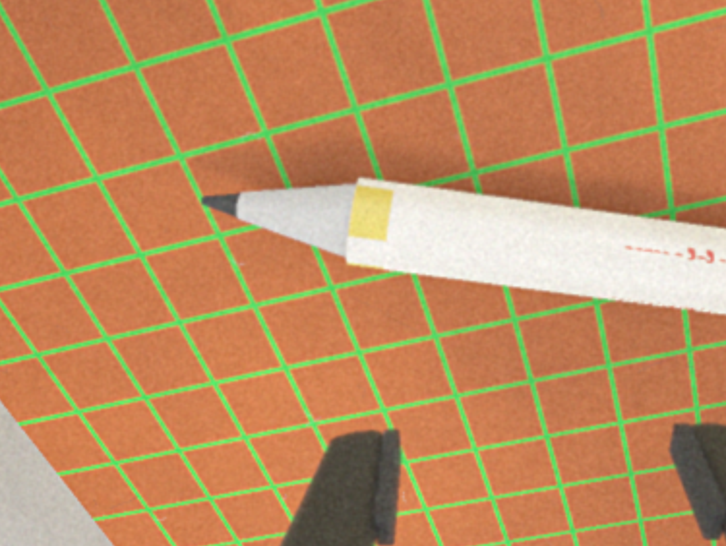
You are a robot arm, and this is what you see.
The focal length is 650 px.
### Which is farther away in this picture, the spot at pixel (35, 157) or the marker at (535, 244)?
The spot at pixel (35, 157).

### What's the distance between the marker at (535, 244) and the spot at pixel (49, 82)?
10.5 centimeters.

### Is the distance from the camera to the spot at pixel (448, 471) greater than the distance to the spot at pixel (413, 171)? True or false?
True.

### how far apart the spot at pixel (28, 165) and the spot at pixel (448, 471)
13.1 centimeters.

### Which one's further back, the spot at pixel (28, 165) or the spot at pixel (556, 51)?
The spot at pixel (28, 165).

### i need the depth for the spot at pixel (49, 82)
14.1 centimeters.

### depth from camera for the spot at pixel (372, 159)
14.0 centimeters.

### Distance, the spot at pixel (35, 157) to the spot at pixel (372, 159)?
7.4 centimeters.

